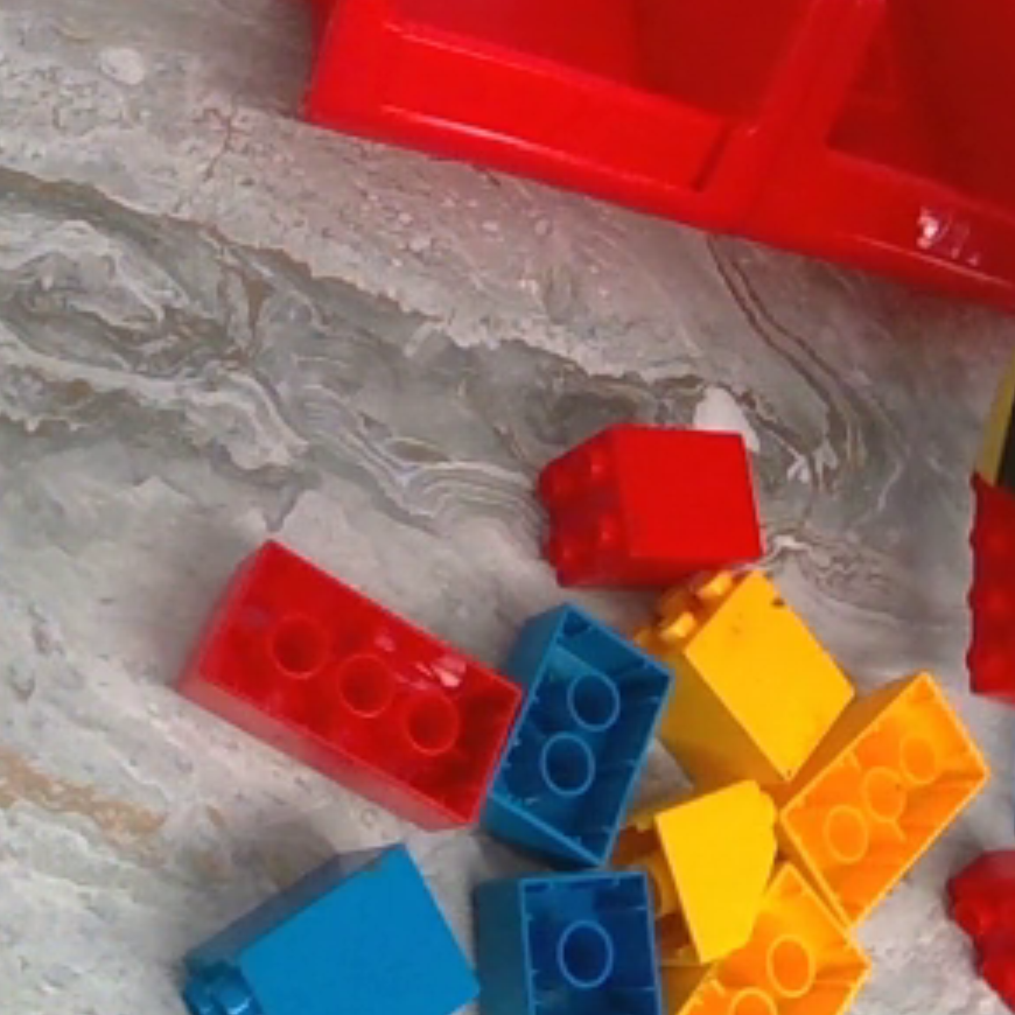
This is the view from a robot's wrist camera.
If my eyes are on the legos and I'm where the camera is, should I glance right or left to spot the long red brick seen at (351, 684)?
left

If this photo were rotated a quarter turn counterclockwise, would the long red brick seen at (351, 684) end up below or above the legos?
below

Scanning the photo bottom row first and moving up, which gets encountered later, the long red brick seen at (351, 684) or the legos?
the long red brick

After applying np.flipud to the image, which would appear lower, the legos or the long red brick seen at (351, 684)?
the long red brick

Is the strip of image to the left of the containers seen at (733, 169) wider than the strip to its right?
yes

